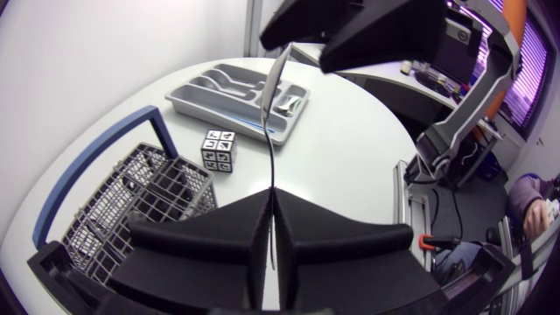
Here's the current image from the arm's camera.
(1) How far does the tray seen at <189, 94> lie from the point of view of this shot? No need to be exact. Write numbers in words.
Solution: Five hundred sixty-one millimetres.
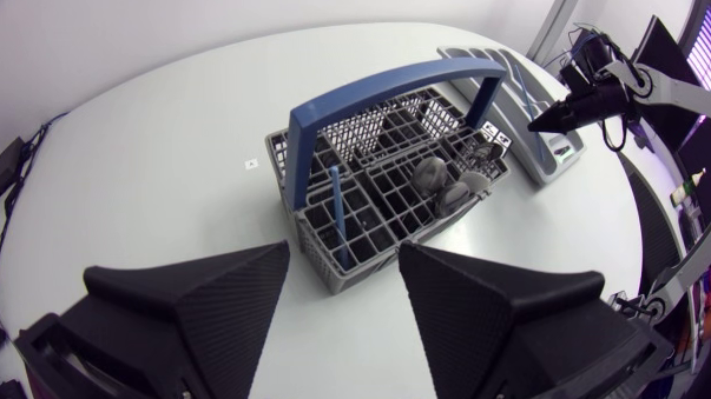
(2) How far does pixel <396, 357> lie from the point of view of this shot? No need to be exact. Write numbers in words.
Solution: Two hundred sixty-five millimetres.
